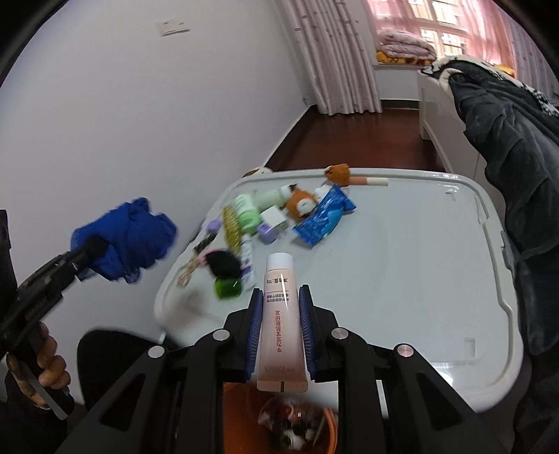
the surface at [331, 104] farther than the blue wrapper at [323, 217] by (centimetres): 116.5
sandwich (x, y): not visible
the surface at [303, 122] camera range (centimetres): 150.3
viewer distance to the pale pink tube (centimetres): 10.0
nearer item, the surface at [327, 73] vs the surface at [188, 235]: surface at [188, 235]
farther item, the surface at [307, 181] vs the small orange plush toy at [302, 204]: surface at [307, 181]
